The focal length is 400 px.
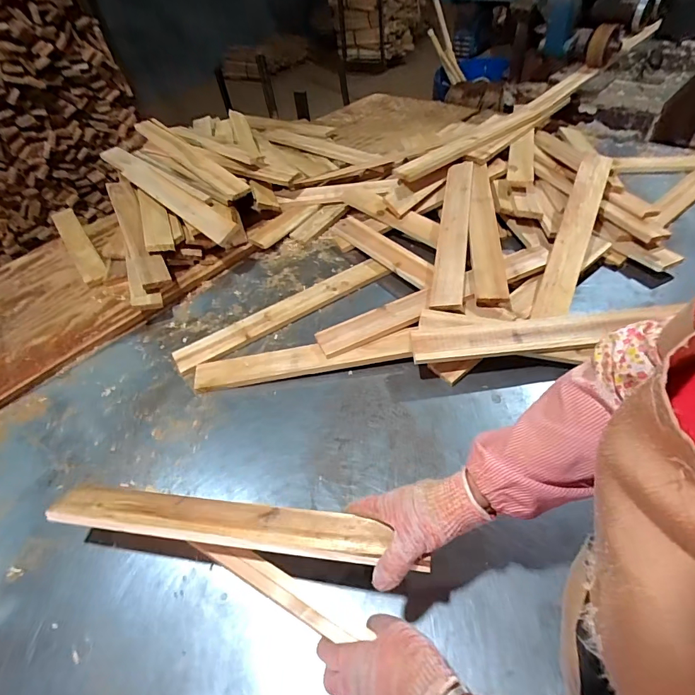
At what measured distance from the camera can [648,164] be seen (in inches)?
39.05

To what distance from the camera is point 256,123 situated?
1.47 metres

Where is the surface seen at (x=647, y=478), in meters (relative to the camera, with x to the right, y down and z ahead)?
(0.140, 0.061, 0.188)

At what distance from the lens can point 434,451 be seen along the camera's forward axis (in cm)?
62.0

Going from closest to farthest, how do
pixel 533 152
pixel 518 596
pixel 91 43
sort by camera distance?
1. pixel 518 596
2. pixel 533 152
3. pixel 91 43

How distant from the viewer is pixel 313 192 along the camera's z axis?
106.8 cm

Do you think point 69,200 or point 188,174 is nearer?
point 188,174

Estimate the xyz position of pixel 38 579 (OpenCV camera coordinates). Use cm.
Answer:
(-42.0, 31.6, 54.9)

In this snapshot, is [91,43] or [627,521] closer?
[627,521]

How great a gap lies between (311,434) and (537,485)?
366mm

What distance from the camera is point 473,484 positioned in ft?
1.34

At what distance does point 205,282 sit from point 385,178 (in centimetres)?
53.7

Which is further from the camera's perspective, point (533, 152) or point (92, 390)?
point (533, 152)

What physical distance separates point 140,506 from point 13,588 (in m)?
0.22

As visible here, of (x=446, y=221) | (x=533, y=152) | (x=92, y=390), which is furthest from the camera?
(x=533, y=152)

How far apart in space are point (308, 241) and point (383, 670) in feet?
2.82

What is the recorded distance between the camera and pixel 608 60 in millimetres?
1093

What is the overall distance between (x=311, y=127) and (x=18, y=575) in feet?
4.50

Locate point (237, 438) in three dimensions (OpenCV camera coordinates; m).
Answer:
(-0.185, 0.154, 0.681)

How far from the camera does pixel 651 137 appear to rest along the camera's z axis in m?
1.05

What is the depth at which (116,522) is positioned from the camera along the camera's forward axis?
500mm

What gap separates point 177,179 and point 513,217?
839 millimetres

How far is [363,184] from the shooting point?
105.1cm
